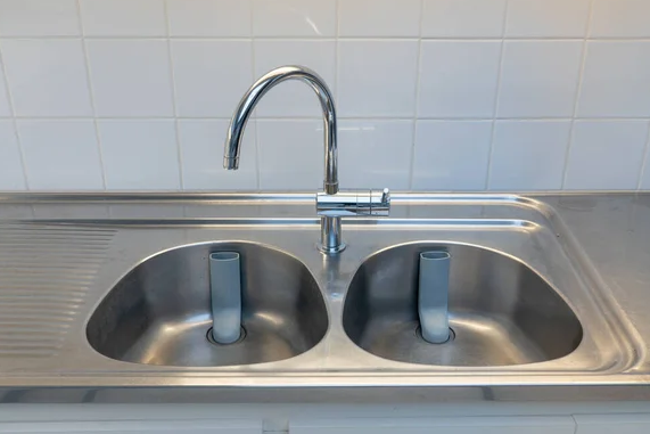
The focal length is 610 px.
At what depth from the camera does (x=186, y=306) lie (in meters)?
1.08

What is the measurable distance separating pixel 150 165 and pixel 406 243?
0.51m

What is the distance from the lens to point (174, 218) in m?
1.13

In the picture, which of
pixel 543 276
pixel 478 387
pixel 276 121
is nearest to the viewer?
pixel 478 387

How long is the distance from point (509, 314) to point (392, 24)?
542mm

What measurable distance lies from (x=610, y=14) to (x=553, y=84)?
0.15m

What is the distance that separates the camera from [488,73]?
1.10 meters

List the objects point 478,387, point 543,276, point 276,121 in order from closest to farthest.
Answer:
point 478,387
point 543,276
point 276,121

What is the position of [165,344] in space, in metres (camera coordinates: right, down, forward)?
(-0.27, 0.22, 1.03)

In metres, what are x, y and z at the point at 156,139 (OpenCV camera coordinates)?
(-0.31, -0.14, 1.14)

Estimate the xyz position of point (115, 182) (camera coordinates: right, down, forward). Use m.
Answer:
(-0.40, -0.07, 1.18)

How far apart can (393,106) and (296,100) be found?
0.58ft

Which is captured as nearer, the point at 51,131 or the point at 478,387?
the point at 478,387

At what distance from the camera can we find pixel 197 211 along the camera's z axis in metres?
1.15

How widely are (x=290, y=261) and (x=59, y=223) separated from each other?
1.46ft

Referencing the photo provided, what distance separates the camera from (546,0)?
41.2 inches

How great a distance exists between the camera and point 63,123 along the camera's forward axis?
1.13 m

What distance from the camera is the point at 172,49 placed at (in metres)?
1.08

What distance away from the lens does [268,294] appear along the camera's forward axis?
3.51 feet

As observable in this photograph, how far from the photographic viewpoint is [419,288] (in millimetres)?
1057

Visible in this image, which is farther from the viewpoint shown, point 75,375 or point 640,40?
point 640,40

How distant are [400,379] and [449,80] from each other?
23.7 inches
